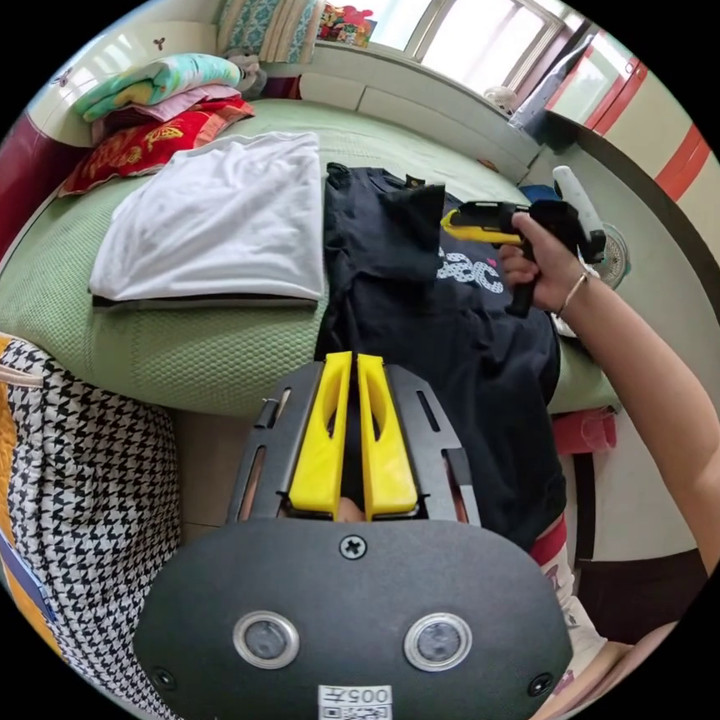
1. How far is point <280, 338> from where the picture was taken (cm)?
approx. 28.7 centimeters
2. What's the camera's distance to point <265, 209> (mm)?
approx. 295 millimeters
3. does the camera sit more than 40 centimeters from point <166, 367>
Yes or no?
no
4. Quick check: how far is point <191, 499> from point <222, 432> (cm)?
approx. 25.1 centimeters
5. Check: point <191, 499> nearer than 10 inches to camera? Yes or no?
no
